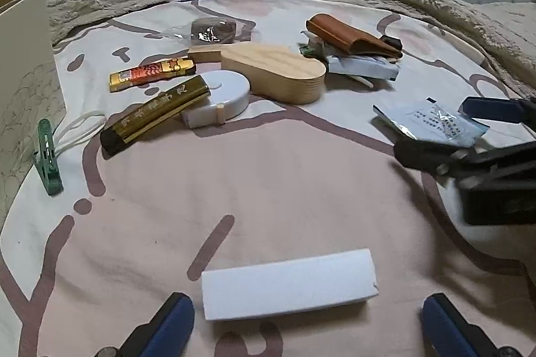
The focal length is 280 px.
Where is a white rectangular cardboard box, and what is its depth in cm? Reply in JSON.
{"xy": [288, 285], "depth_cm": 9.6}
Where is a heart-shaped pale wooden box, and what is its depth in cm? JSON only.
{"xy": [277, 72], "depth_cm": 17.4}
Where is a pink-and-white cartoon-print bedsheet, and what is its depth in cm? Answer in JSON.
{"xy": [309, 189], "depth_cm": 14.4}
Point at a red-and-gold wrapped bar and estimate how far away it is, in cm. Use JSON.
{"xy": [151, 74], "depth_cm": 18.1}
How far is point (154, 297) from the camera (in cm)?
10.0
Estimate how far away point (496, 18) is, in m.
0.318
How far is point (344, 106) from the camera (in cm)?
19.3
